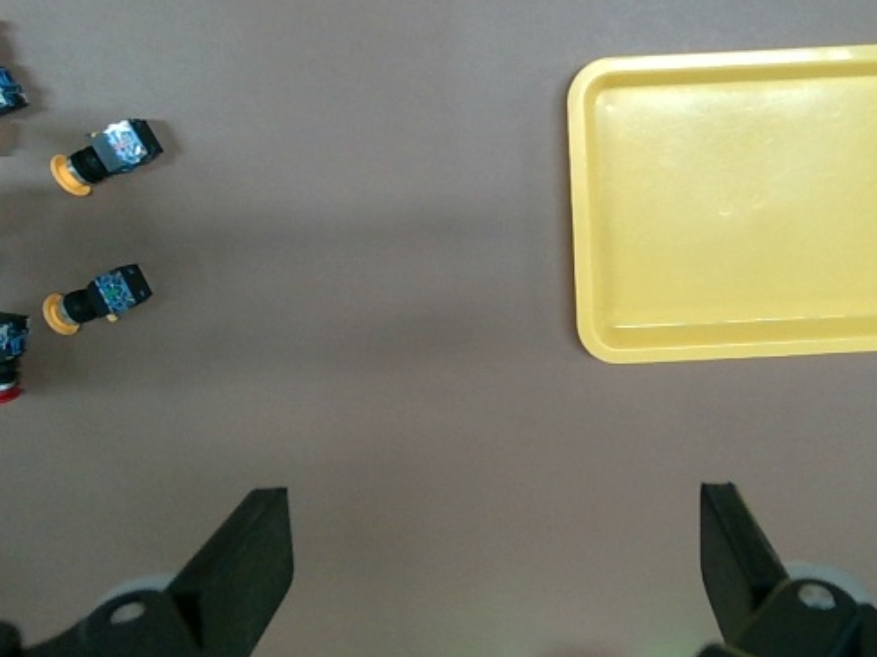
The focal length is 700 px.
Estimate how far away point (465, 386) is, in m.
0.650
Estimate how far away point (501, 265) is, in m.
0.629
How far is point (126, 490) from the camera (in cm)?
67.3
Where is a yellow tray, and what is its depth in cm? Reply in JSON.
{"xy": [766, 344], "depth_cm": 61.6}
